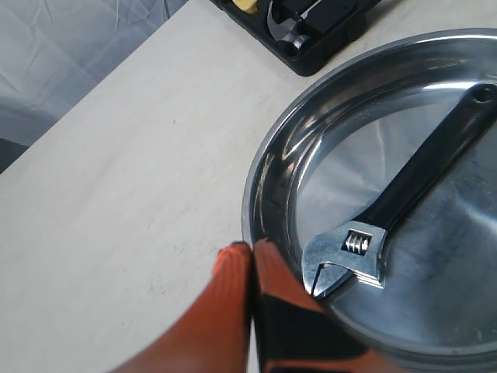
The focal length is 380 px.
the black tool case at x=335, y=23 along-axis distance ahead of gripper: 27.8 centimetres
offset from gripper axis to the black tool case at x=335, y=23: 8.0 centimetres to the right, 7.3 centimetres up
